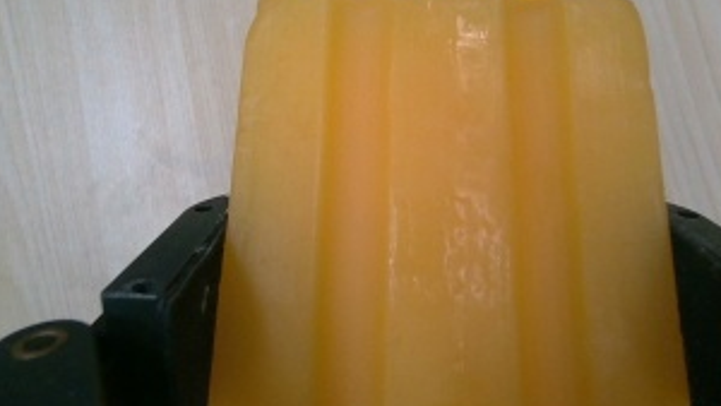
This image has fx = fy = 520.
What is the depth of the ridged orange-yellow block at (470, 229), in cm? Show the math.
Physical span ≈ 6.5 cm
Opposite edges: (229, 229), (666, 229)
Span in the image = 666 − 229 = 437 px
Distance = focal length × physical span ÷ span in the image = 520 × 6.5 ÷ 437 = 7.7 cm
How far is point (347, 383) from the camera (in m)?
0.071
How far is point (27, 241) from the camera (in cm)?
18.9
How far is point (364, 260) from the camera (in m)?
0.074
